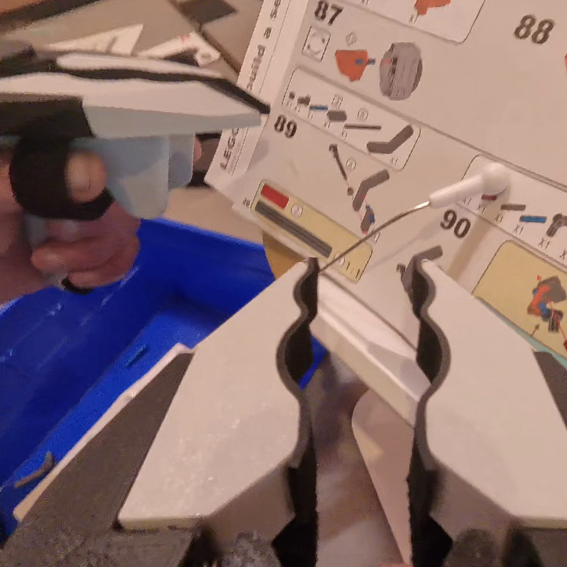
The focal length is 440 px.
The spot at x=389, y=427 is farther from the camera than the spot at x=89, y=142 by 4 inches.
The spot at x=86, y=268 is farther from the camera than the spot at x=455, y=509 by 8 inches.
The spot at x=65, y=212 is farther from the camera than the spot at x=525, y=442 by 6 inches.
